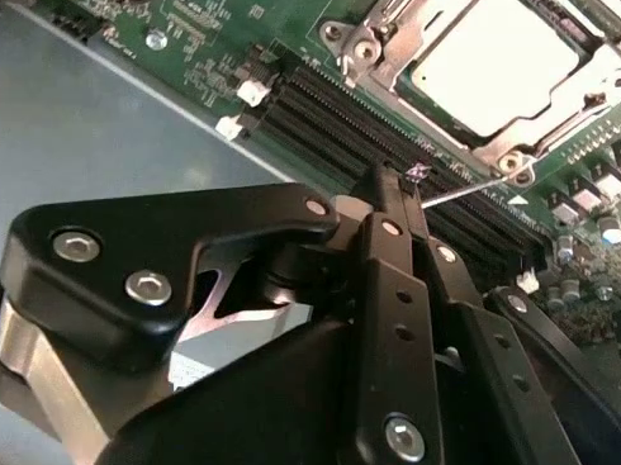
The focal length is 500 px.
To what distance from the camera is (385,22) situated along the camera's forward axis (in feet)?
0.53

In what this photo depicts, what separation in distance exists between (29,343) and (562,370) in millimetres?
95

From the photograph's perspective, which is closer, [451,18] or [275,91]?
[451,18]

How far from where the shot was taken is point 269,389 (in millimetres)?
70

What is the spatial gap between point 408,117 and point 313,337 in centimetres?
12.6

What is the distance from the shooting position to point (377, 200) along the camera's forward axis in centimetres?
13.7

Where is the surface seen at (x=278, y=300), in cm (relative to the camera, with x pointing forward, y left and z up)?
(10.9, 0.7, -1.5)

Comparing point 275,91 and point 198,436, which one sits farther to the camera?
point 275,91

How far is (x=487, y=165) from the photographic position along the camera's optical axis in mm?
192

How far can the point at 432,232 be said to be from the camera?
9.09 inches

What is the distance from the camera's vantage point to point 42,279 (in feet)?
0.23

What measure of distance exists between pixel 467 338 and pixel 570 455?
0.085ft

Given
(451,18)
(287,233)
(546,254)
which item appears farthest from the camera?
(546,254)

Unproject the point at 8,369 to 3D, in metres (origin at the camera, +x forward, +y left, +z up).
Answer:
(0.081, 0.047, -0.021)

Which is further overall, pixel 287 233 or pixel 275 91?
pixel 275 91

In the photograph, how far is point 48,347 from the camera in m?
0.07

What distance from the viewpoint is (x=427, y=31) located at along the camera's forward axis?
158 millimetres

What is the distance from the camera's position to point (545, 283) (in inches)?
9.35

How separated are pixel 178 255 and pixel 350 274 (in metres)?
0.04

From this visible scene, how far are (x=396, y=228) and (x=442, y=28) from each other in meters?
0.07

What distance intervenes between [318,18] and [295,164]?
0.218ft

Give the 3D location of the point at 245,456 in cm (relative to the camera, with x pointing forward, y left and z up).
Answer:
(6.0, 0.8, -2.7)

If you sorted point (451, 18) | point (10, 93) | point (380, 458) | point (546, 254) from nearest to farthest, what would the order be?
point (380, 458), point (451, 18), point (10, 93), point (546, 254)
